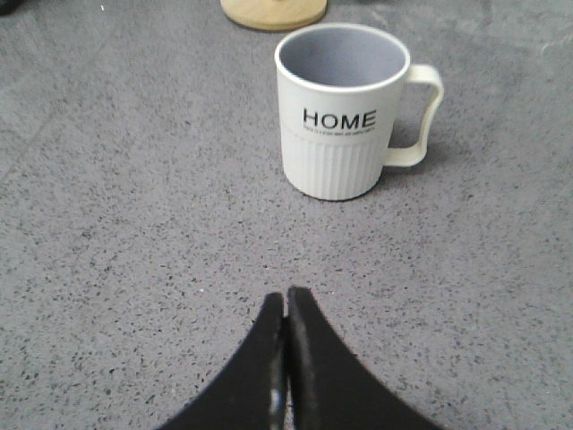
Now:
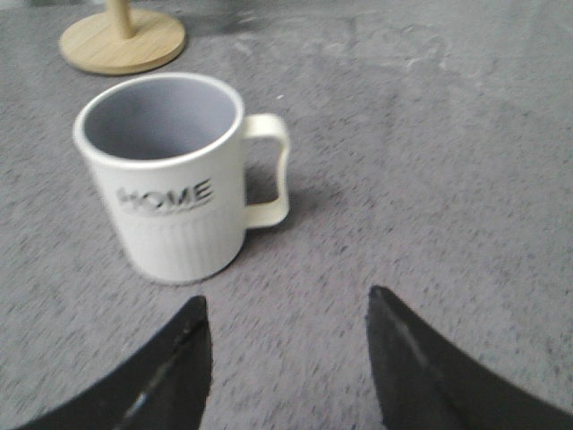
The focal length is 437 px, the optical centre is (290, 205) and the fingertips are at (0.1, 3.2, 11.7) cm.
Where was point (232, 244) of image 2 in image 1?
[374, 175]
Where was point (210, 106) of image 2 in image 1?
[376, 54]
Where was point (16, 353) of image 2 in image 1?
[201, 226]
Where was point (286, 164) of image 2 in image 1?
[433, 111]
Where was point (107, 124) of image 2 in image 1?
[294, 57]
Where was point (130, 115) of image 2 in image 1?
[309, 54]
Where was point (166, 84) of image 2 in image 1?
[342, 33]
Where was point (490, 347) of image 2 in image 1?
out of view
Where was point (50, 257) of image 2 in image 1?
[221, 165]
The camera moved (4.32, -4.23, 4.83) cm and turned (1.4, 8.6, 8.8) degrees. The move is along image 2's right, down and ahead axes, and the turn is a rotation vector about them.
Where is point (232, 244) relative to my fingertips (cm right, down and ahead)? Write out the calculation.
Same point in image 1: (374, 175)
Lens distortion: small
Without the rotation = (374, 175) rotated by (-1.4, -8.6, -8.8) degrees = (303, 179)
Shift in x = 303 − 232 = 71 px
Pixels from centre = 303 − 290 = 13 px
Depth = (focal length × move right − pixels from centre × move ahead) ÷ shift = (437 × 4.32 − 13 × 4.83) ÷ 71 = (1887.84 − 62.79) ÷ 71 = 1825.05 ÷ 71 = 25.7 cm
Right of the camera = (x − centre x) × depth ÷ focal length = (232 − 290) × 25.7 ÷ 437 = -3.4 cm
Down from the camera = (y − centre y) × depth ÷ focal length = (244 − 205) × 25.7 ÷ 437 = 2.3 cm
Offset = (right, down, depth) − fingertips = (-3.4, 2.3, 25.7) − (0.1, 3.2, 11.7) = (-3.5, -0.9, 14.0) cm
Is that point where the fingertips would close? no
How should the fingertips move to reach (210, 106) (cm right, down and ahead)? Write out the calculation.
Same point in image 1: (376, 54)
Lens distortion: small
Without the rotation = (376, 54) rotated by (-1.4, -8.6, -8.8) degrees = (287, 62)
Shift in x = 287 − 210 = 77 px
Pixels from centre = 287 − 290 = -3 px
Depth = (focal length × move right − pixels from centre × move ahead) ÷ shift = (437 × 4.32 − (-3) × 4.83) ÷ 77 = (1887.84 − (-14.49)) ÷ 77 = 1902.33 ÷ 77 = 24.7 cm
Right of the camera = (x − centre x) × depth ÷ focal length = (210 − 290) × 24.7 ÷ 437 = -4.5 cm
Down from the camera = (y − centre y) × depth ÷ focal length = (106 − 205) × 24.7 ÷ 437 = -5.6 cm
Offset = (right, down, depth) − fingertips = (-4.5, -5.6, 24.7) − (0.1, 3.2, 11.7) = (-4.6, -8.8, 13.0) cm
Is that point where the fingertips would close? no
